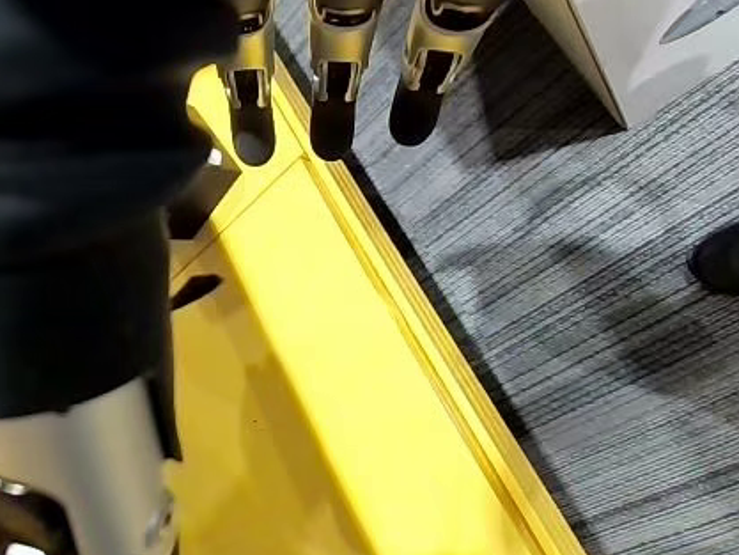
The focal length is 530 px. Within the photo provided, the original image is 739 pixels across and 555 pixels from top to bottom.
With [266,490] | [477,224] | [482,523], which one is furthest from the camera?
[477,224]

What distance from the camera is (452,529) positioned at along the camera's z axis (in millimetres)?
448

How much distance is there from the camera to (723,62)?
0.491 metres

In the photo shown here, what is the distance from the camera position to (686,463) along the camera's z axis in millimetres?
570

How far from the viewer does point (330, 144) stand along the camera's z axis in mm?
169

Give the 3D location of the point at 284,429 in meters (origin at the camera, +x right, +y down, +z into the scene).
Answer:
(-0.082, 0.145, 0.512)

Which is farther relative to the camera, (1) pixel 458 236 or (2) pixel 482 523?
(1) pixel 458 236

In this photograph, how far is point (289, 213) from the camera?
1.592 ft

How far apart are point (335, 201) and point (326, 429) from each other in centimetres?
20.7

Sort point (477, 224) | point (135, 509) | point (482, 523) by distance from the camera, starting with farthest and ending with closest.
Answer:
point (477, 224), point (482, 523), point (135, 509)

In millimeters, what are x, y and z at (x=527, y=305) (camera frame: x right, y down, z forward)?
(171, 30, 620)

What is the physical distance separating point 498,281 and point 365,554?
12.39 inches

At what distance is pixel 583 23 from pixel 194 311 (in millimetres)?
433

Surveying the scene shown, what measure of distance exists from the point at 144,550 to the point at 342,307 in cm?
38.6

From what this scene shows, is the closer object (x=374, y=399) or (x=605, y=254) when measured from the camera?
(x=374, y=399)

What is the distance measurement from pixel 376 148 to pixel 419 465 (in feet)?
1.270

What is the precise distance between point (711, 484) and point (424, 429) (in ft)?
1.001

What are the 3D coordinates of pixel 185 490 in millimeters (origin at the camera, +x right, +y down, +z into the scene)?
(-202, 233, 581)

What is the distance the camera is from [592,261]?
0.584 m

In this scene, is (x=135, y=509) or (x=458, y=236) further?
(x=458, y=236)

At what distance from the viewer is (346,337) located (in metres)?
0.470

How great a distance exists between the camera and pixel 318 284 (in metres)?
0.478

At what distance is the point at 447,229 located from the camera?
649 mm
